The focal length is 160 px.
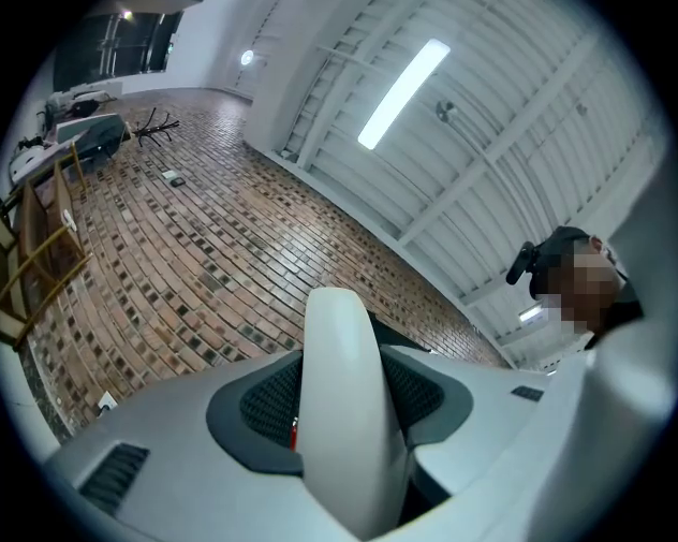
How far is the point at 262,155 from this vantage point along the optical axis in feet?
4.97

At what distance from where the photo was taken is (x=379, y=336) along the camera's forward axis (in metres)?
0.49

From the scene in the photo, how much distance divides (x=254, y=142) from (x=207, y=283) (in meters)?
1.85

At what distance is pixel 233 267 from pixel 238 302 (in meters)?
0.19

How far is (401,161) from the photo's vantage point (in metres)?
1.52

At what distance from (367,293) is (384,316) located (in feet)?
0.68

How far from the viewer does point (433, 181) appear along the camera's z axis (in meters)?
1.52

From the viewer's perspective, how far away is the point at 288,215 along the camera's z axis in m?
1.19

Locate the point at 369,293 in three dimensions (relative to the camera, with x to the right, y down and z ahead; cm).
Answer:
(22.6, 16.7, 117.8)

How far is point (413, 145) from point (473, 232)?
1.26 meters

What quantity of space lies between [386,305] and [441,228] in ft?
4.47

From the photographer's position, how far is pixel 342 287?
107.7 cm

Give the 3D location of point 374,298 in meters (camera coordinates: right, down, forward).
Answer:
(0.267, 0.208, 1.175)

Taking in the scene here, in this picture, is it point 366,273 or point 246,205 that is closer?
point 246,205

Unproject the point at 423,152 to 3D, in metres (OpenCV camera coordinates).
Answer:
(0.891, -1.259, 1.380)

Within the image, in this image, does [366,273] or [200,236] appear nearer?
[200,236]

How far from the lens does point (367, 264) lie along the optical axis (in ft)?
4.45

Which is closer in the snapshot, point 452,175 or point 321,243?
point 321,243

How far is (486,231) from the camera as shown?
156.7 centimetres

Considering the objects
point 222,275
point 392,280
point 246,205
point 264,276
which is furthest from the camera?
point 392,280

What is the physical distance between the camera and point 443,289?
1948 mm

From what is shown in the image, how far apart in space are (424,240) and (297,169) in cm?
183.8

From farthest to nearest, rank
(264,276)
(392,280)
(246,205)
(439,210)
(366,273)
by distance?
(439,210) → (392,280) → (366,273) → (246,205) → (264,276)
